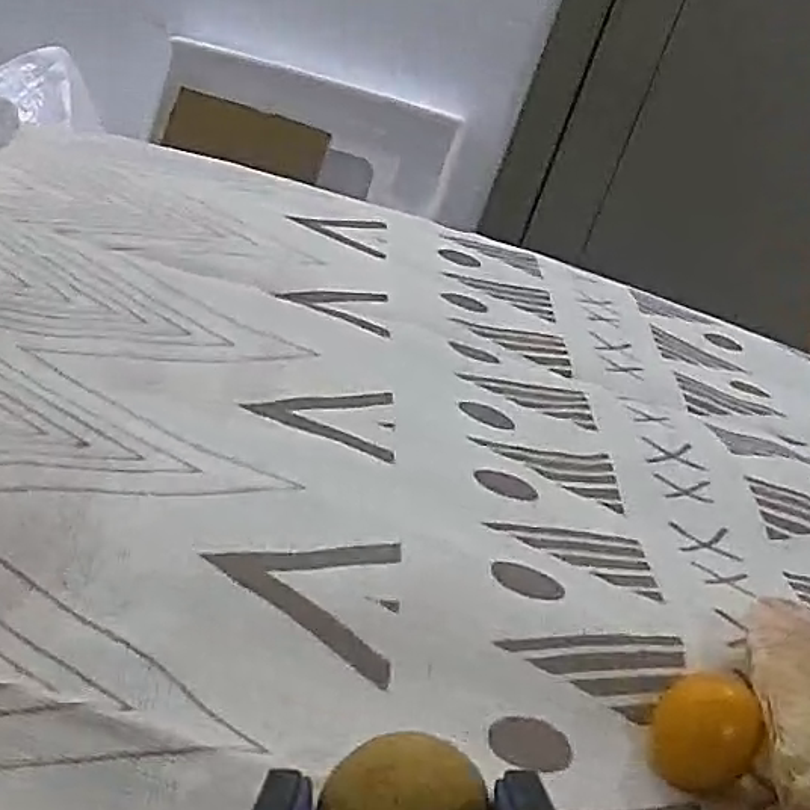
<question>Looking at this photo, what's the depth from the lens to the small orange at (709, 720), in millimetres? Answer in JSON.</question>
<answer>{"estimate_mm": 224}</answer>
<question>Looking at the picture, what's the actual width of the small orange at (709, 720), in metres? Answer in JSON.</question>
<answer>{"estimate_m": 0.024}</answer>
